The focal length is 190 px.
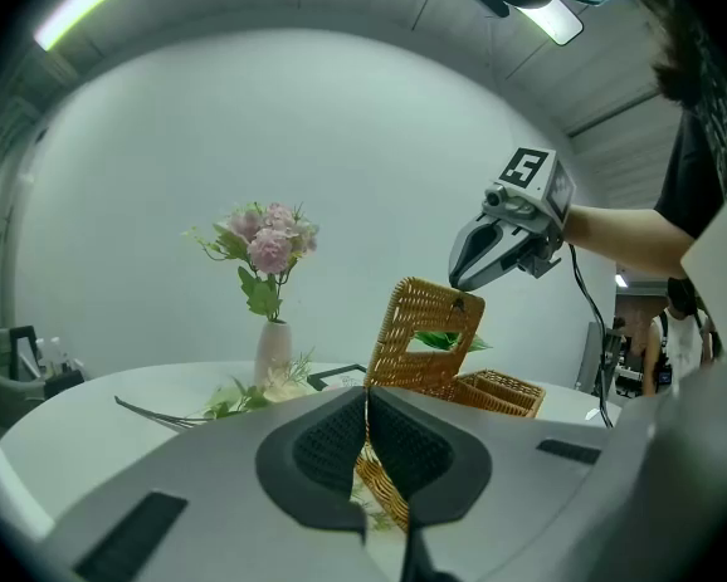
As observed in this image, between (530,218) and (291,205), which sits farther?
(291,205)

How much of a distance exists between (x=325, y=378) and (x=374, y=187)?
1.728ft

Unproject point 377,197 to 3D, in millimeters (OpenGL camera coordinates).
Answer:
(42, 276, -531)

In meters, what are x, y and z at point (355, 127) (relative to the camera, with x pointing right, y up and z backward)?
(-0.029, 0.538, -0.516)

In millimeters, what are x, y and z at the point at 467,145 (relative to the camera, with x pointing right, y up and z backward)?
(411, 589, -598)

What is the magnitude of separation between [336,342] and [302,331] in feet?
0.319

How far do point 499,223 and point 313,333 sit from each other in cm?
47.0

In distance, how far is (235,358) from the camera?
449mm

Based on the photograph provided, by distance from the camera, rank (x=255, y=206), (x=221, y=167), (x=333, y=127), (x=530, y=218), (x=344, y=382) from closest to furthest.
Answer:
(x=530, y=218)
(x=255, y=206)
(x=344, y=382)
(x=221, y=167)
(x=333, y=127)

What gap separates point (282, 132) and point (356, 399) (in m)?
0.721

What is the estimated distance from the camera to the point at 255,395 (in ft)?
0.488

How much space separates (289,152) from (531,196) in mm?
605

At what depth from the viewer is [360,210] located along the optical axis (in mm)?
522

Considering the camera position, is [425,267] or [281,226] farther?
[425,267]

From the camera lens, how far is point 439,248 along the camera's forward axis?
570 mm

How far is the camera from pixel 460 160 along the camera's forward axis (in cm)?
59.0

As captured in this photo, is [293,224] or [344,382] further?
[344,382]

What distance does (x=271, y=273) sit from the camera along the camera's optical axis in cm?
18.8

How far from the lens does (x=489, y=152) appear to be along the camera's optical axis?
2.044ft

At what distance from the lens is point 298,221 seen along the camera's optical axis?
178mm

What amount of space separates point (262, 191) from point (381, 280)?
1.400 feet

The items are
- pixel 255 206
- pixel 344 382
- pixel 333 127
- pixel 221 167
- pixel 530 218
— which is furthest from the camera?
pixel 333 127

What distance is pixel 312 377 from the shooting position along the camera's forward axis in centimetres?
35.7
